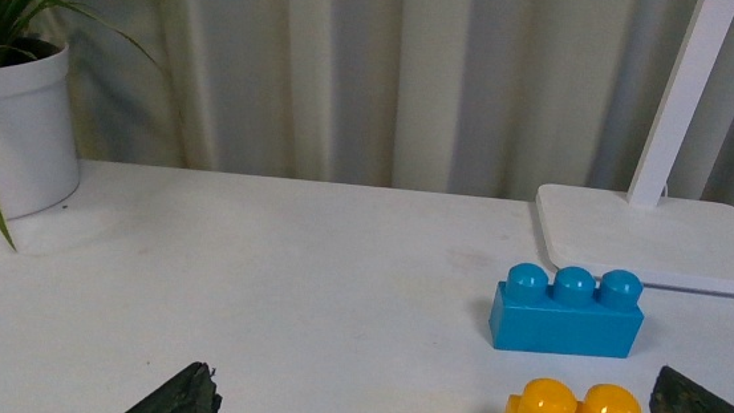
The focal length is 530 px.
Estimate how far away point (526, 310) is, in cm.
35.9
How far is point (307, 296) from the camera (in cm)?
42.4
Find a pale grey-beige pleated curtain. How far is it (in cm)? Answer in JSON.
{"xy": [393, 65], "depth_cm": 61.1}
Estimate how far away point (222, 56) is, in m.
0.599
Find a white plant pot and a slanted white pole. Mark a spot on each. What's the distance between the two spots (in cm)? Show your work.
White plant pot: at (12, 130), depth ≈ 45.1 cm
Slanted white pole: at (690, 79), depth ≈ 47.9 cm
Gap across the image ≈ 60.2 cm
Depth gap = 47.9 - 45.1 = 2.8 cm
Distance = √(gap across the image² + depth gap²) = √(60.2² + 2.8²) = 60.3 cm
